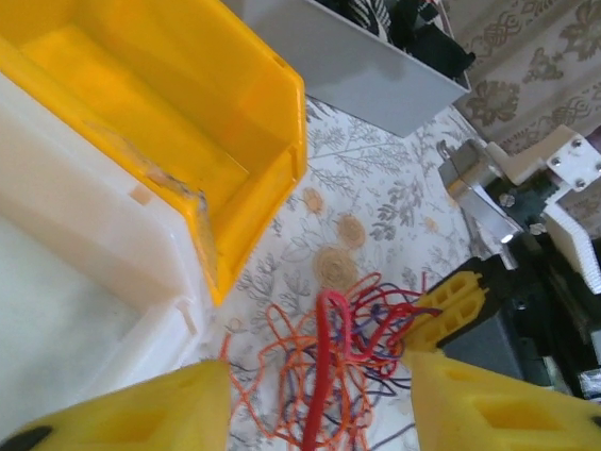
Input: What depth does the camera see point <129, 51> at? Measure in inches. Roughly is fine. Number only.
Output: 10
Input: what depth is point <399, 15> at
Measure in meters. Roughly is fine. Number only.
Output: 0.35
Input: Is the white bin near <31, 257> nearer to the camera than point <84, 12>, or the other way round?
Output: white bin near <31, 257>
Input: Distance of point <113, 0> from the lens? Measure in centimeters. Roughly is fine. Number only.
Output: 24
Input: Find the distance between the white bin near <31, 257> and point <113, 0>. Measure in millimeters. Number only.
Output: 153
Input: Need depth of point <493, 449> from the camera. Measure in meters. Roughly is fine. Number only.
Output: 0.06
